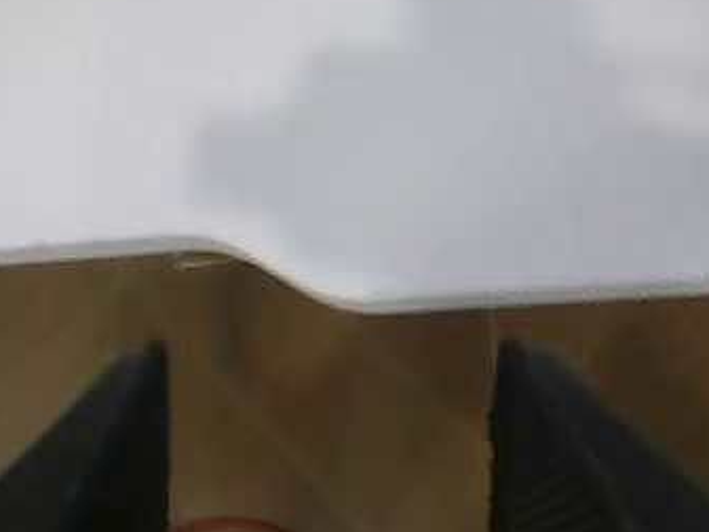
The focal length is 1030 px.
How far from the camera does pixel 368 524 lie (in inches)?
41.15

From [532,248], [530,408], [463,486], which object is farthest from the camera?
[463,486]

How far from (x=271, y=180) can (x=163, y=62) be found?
0.060m

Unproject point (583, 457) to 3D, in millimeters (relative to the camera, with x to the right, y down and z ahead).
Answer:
(20, 17, 93)

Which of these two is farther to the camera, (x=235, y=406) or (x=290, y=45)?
(x=235, y=406)

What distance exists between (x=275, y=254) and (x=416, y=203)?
47 mm

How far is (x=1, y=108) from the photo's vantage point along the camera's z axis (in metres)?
0.357

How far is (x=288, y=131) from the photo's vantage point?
1.101 ft

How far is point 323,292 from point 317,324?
2.593ft

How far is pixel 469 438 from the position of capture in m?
1.059

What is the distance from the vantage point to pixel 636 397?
1036 mm

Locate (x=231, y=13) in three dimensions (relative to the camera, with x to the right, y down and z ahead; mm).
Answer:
(-42, -87, 350)

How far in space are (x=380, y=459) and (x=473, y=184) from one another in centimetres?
77.4

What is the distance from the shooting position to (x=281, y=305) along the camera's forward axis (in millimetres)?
1120

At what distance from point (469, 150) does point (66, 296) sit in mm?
917

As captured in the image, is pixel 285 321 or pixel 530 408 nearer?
pixel 530 408

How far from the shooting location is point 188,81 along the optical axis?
34.7 centimetres

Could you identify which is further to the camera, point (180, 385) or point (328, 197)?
point (180, 385)

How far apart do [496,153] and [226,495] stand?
0.818 meters

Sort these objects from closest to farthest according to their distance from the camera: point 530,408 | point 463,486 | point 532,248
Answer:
point 530,408
point 532,248
point 463,486

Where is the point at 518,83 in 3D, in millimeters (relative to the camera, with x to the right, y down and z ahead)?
(52, -58, 326)

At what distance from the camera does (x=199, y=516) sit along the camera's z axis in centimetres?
107.2

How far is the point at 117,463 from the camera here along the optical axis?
9.6cm
